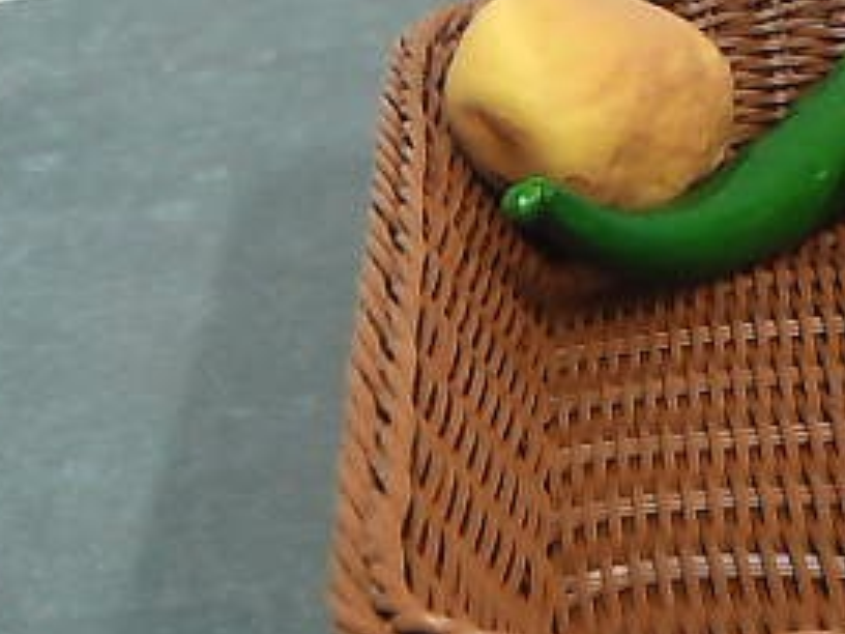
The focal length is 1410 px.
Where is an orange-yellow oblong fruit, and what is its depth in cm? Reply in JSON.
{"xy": [585, 94], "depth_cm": 34.5}
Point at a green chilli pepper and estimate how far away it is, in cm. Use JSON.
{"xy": [756, 178], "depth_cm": 37.0}
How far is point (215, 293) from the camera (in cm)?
43.6
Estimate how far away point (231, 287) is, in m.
0.44
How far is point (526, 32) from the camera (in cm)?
35.0
